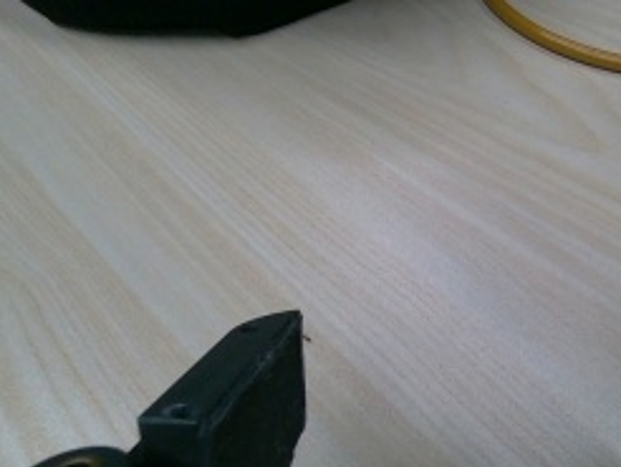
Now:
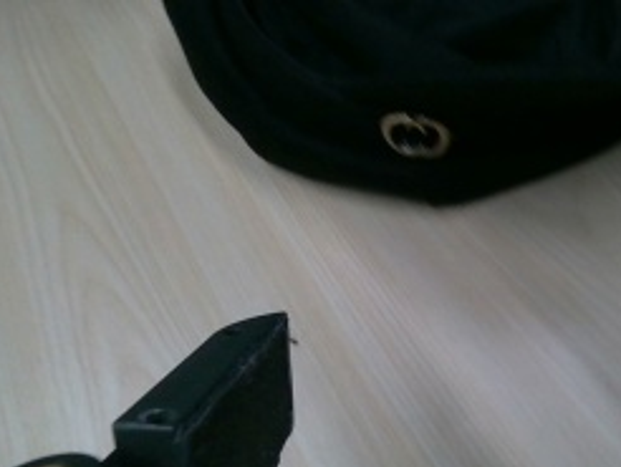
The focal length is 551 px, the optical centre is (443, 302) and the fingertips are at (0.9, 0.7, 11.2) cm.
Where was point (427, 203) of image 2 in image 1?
[228, 36]
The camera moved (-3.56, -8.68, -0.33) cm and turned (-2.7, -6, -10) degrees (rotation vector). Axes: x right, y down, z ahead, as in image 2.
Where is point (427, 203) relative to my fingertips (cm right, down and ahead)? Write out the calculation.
In image 1: (228, 36)
Lens distortion: small
Without the rotation = (228, 36) rotated by (2.7, 6, 10) degrees = (338, -16)
Shift in y = -16 - 203 = -219 px
Pixels from centre = -16 - 302 = -318 px
Depth = (focal length × move down - pixels from centre × move ahead) / shift = (551 × (-8.68) - (-318) × (-0.33)) / (-219) = (-4782.68 - 104.94) / (-219) = -4887.62 / (-219) = 22.3 cm
Right of the camera = (x - centre x) × depth / focal length = (427 - 443) × 22.3 / 551 = -0.6 cm
Down from the camera = (y - centre y) × depth / focal length = (203 - 302) × 22.3 / 551 = -4.0 cm
From the fingertips = (right, down, depth) - fingertips = (-0.6, -4.0, 22.3) - (0.9, 0.7, 11.2) = (-1.5, -4.7, 11.1) cm
Between the fingers? no
